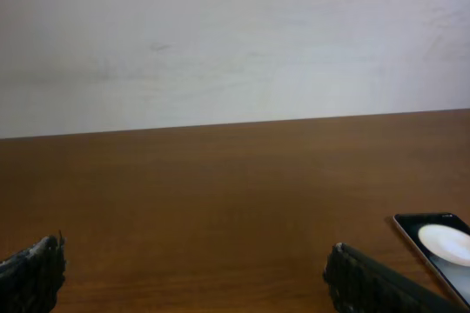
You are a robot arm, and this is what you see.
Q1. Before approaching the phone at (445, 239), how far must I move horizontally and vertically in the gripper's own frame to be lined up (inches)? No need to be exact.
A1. You'd move 11in to the right and 6in down.

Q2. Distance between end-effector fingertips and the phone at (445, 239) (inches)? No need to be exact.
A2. The fingertips are 14in from the phone at (445, 239).

